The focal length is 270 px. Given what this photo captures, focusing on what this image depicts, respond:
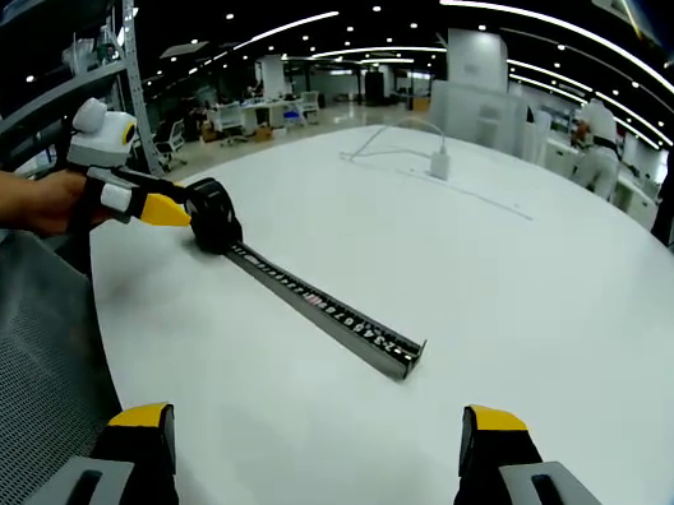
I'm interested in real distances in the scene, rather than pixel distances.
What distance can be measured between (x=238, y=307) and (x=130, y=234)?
354 mm

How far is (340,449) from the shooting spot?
129 mm

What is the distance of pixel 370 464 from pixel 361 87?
6.15 metres

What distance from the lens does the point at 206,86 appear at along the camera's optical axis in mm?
4369

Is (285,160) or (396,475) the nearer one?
(396,475)

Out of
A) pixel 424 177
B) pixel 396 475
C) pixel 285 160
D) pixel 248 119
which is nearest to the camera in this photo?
pixel 396 475

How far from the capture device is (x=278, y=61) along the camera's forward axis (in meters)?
4.47

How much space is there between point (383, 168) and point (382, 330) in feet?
1.21

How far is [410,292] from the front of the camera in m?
0.23

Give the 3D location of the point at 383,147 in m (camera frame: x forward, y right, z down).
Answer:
(0.614, 0.114, -0.255)

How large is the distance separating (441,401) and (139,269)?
370mm

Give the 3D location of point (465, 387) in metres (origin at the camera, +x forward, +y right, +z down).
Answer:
(0.157, 0.092, 0.091)

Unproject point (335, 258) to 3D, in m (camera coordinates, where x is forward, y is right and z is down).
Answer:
(0.276, -0.002, 0.006)

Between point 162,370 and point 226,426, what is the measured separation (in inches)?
3.05

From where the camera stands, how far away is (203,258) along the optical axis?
292 millimetres

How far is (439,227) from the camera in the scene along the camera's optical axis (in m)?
0.32

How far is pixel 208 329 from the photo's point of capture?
20.4 cm

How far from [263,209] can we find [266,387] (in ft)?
0.89

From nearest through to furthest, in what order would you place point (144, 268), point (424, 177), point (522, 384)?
point (522, 384) < point (144, 268) < point (424, 177)

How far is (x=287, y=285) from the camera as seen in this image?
0.799 ft

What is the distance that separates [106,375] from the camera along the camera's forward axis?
6.98 inches

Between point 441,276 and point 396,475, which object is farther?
point 441,276

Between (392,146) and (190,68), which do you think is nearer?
(392,146)
